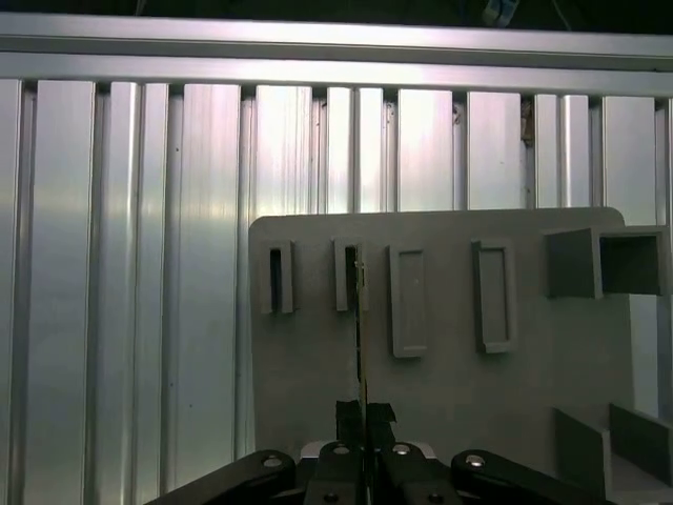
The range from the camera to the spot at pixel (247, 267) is 228 mm.
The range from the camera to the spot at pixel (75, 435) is 221 mm.
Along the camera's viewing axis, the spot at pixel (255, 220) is 229 mm out.
